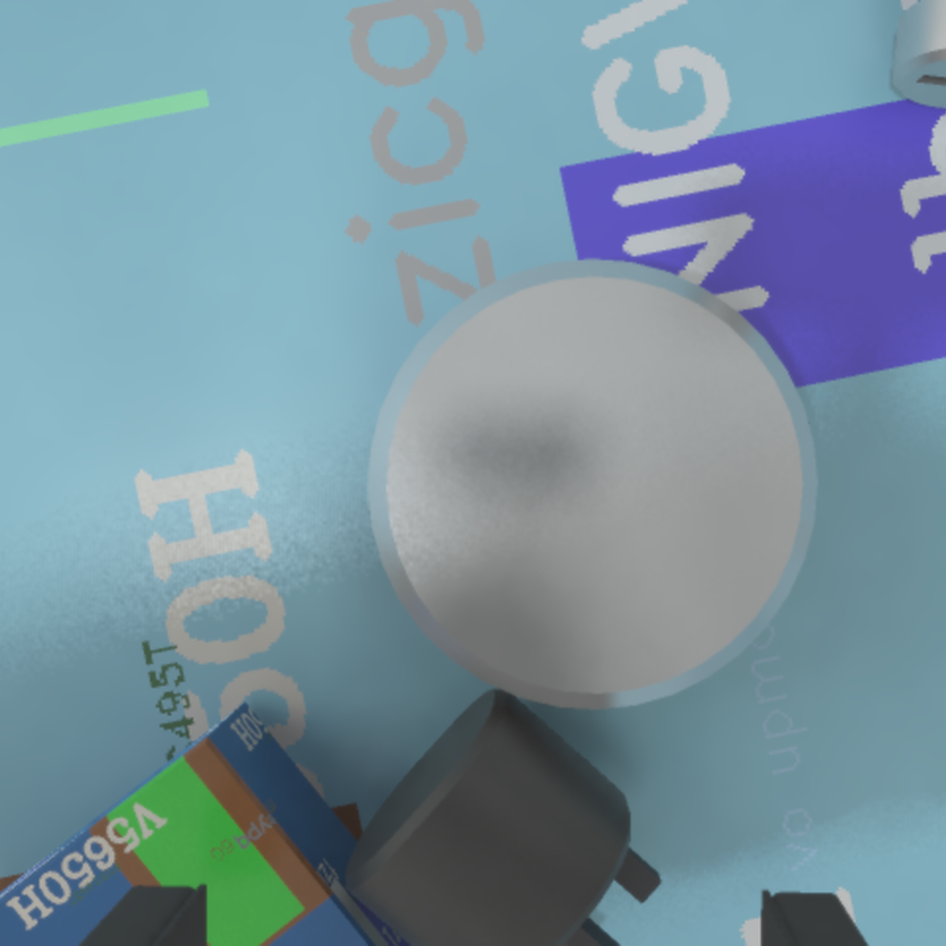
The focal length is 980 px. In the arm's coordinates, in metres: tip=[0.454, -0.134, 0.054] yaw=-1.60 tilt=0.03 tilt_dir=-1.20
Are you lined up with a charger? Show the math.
Charger: pixel (497, 838)
Where the gripper would land: (484, 920)
Offset right in the picture ≈ 0.003 m
Offset up in the picture ≈ 0.014 m
Picture right, in the arm's axes = (cos(yaw), sin(yaw)) = (cos(-1.60), sin(-1.60)) = (-0.029, -1.000)
Picture up, in the arm's axes = (-sin(yaw), cos(yaw)) = (1.000, -0.029)
Move = offset right × picture right + offset up × picture up = 0.003 × (-0.029, -1.000) + 0.014 × (1.000, -0.029) = (0.014, -0.003) m
Target = tip + move = (0.454, -0.134) + (0.014, -0.003) = (0.468, -0.137) m
Distance to move = √(0.014² + (-0.003)²) = 0.014 m
Lined up (within 0.02 m)? 0.014 < 0.02, so yes
